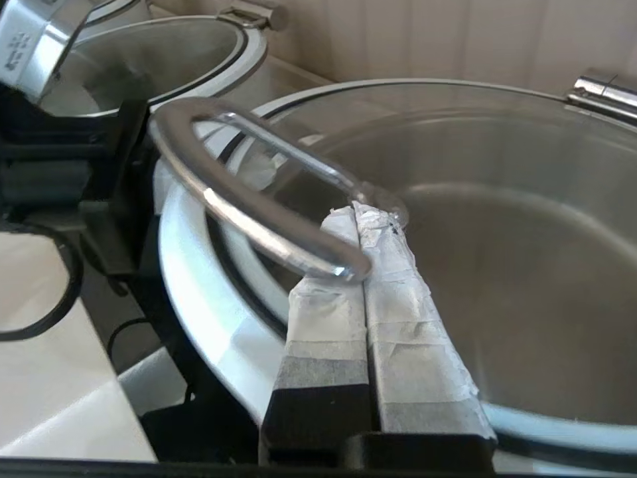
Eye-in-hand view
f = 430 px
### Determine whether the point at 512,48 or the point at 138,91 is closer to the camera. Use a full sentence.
Comparing how far the point at 512,48 and the point at 138,91 are from the camera, the nearer is the point at 512,48.

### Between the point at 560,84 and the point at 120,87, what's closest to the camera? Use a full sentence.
Between the point at 560,84 and the point at 120,87, the lens is nearest to the point at 560,84.

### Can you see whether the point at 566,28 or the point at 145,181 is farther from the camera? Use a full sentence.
Of the point at 566,28 and the point at 145,181, the camera is farther from the point at 566,28.

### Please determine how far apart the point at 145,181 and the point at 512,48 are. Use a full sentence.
Measured in 3D, the distance from the point at 145,181 to the point at 512,48 is 34.6 centimetres.

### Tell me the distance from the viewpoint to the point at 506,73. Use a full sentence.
The distance from the camera to the point at 506,73 is 40.4 centimetres.

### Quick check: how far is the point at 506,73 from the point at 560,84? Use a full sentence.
The point at 560,84 lies at a distance from the point at 506,73 of about 5.4 centimetres.

